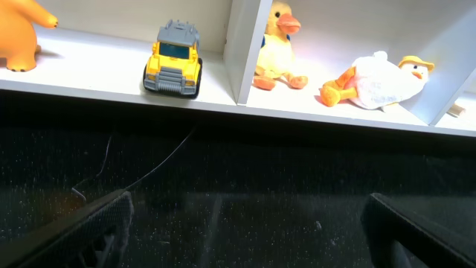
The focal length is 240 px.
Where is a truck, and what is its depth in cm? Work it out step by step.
Position in the image: (173, 60)
Endpoints: (169, 94), (182, 22)
Apparent size = sqrt((182 - 169)^2 + (94 - 22)^2) = 73 px
Actual size ≈ 8.5 cm
Depth = focal length * actual size / apparent size = 240 * 8.5 / 73 = 27.9 cm
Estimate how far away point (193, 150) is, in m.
0.351
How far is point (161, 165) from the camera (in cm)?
31.5
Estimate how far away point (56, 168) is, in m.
0.276
